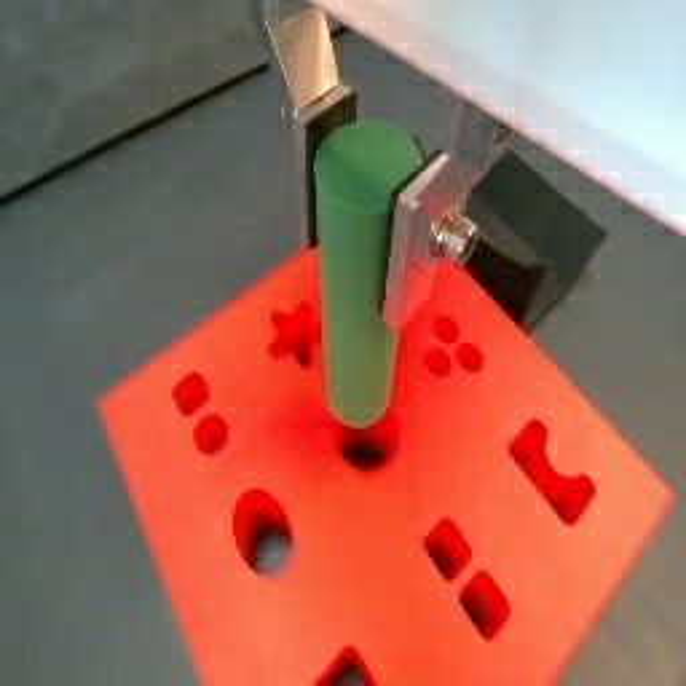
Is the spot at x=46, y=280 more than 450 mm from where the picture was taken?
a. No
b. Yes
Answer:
a. No
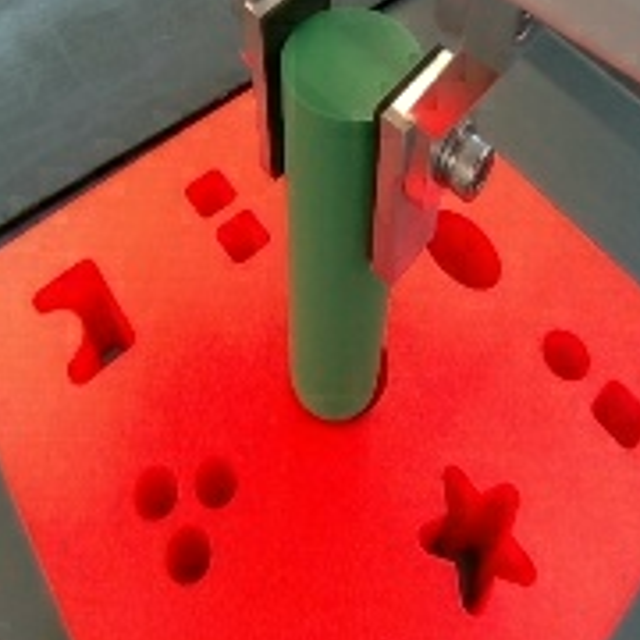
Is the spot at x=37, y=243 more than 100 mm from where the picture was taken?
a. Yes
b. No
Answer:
a. Yes
